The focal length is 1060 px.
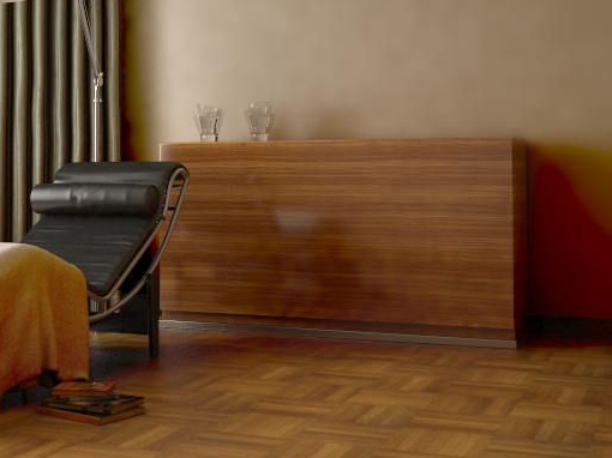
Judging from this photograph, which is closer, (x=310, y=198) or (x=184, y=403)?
(x=184, y=403)

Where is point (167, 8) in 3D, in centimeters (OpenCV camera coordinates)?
(-74, -117, 554)

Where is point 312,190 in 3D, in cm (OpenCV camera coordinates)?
(3, -18, 486)

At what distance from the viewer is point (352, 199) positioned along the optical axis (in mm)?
4799

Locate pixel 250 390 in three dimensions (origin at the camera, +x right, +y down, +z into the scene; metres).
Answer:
(-0.19, 0.55, 3.69)

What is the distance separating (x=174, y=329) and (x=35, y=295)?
1695mm

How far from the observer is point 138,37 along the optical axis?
5.60m

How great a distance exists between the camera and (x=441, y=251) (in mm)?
4678

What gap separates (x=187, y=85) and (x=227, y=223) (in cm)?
93

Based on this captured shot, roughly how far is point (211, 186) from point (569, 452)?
2.51 metres

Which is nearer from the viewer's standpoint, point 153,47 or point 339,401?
point 339,401

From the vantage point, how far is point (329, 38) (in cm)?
525

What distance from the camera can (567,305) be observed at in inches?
195

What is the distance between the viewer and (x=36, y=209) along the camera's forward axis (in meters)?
4.48

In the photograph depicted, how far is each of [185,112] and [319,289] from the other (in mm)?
1309

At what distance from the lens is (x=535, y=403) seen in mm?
3537

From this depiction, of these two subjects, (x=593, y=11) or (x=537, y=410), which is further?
(x=593, y=11)

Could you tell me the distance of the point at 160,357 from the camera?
4.30 meters

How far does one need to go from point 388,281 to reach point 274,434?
178 centimetres

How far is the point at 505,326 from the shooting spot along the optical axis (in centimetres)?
461

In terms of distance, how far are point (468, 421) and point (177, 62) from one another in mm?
2930

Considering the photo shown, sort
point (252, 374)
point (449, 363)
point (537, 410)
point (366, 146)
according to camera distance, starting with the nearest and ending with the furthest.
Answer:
1. point (537, 410)
2. point (252, 374)
3. point (449, 363)
4. point (366, 146)

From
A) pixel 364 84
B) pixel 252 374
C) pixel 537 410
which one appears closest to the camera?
pixel 537 410
